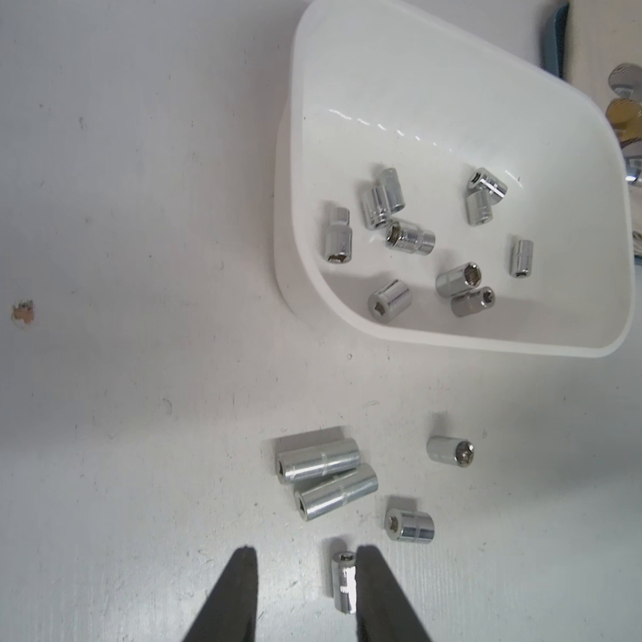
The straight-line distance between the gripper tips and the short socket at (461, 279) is 8.8 inches.
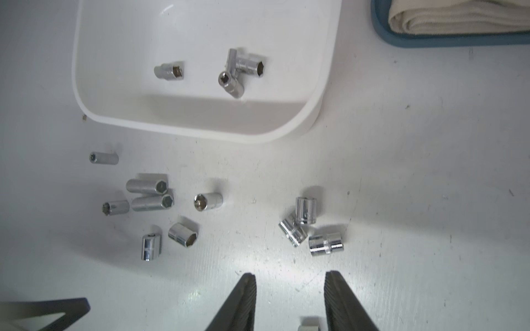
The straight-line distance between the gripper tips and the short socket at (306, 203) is 3.1 inches.
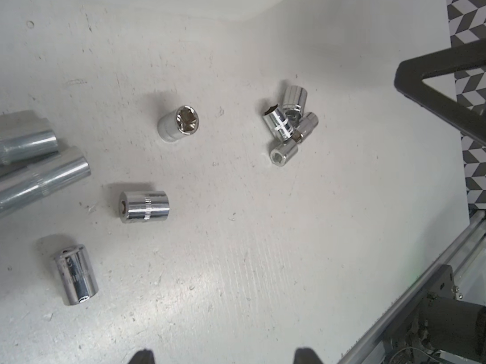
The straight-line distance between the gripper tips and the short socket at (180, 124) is 4.7 inches.
